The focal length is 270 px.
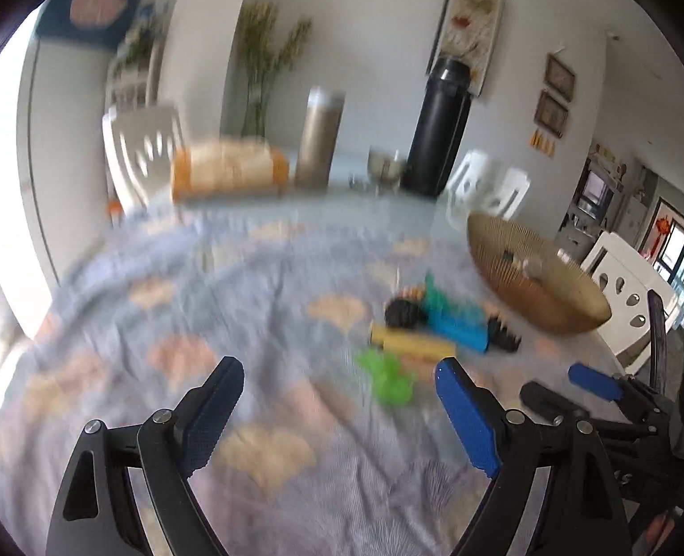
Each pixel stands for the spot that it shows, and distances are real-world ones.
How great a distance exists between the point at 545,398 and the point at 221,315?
0.24 m

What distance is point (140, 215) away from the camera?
303 millimetres

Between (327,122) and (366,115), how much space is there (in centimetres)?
58.8

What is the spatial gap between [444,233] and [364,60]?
2.550 ft

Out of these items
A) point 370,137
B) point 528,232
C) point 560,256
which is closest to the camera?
point 560,256

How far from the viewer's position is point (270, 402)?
158 millimetres

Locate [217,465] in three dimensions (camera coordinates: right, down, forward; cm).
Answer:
(-6.9, 10.3, 11.3)

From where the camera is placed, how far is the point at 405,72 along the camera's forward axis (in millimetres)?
811

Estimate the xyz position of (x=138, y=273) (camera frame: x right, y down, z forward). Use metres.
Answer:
(-0.202, -0.006, 0.219)

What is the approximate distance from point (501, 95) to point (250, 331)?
1.36m

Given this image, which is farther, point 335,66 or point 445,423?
point 335,66

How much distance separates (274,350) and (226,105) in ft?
2.75

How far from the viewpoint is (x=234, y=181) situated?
383 mm

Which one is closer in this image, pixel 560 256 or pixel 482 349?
pixel 482 349

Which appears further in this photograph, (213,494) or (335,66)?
(335,66)

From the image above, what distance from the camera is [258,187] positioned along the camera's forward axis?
411mm

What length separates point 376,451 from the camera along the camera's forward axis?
0.14m

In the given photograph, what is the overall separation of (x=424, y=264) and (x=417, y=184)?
1.232ft

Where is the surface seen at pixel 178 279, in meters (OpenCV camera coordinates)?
(-0.154, 0.001, 0.226)

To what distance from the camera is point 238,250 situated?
0.29 metres

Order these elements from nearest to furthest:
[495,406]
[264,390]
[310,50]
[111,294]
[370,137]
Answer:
[495,406] → [264,390] → [111,294] → [310,50] → [370,137]

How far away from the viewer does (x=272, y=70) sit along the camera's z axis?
72.0 cm

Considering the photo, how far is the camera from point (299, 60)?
73.5 centimetres
